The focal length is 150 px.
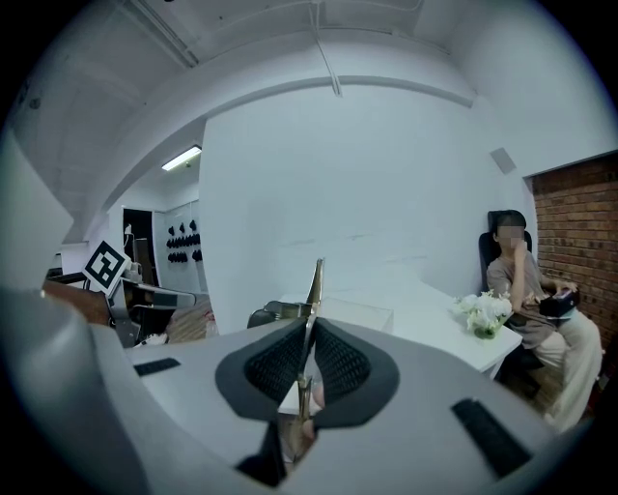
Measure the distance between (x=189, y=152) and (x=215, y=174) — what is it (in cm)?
255.6

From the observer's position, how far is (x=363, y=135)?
72.0cm

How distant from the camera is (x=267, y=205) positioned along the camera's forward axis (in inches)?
32.01

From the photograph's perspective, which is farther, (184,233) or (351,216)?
(184,233)

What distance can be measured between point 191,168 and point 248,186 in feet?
12.871

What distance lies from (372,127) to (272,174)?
68.2cm

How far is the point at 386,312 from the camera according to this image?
37.8 centimetres

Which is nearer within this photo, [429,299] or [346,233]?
[429,299]

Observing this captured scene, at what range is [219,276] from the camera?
2.903 ft

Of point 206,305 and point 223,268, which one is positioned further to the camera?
point 206,305

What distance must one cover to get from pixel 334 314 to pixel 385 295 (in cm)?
37.8

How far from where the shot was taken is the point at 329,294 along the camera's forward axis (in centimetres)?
75.9

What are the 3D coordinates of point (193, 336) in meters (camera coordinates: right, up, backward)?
(-1.594, -1.202, -1.464)

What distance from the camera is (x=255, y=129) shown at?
0.794 metres

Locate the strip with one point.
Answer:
(314, 281)

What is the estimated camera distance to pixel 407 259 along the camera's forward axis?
0.733m

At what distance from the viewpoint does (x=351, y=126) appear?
0.724 metres

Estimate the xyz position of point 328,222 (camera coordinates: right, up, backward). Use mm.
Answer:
(91, 135, -777)
